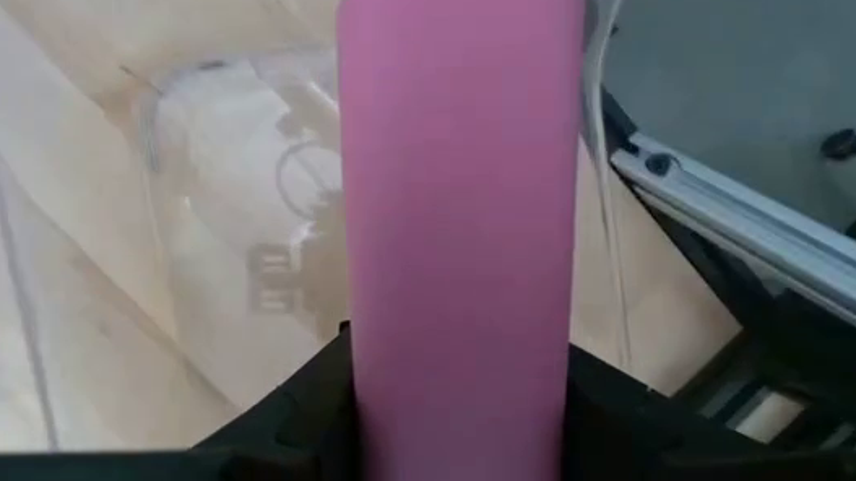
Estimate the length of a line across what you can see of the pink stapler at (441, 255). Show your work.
Physical size ~ 3.0 cm
Edges: (348, 255), (572, 255)
Size in pixels = 572 - 348 = 224 px
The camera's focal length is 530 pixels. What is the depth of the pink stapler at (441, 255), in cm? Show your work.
Distance = focal length * physical size / size in pixels = 530 * 3.0 / 224 = 7.1 cm
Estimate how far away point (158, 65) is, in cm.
22.1
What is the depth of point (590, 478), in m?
0.07
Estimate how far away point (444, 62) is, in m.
0.06
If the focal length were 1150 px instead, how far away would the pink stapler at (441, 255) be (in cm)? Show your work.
Distance = focal length * physical size / size in pixels = 1150 * 3.0 / 224 = 15.4 cm
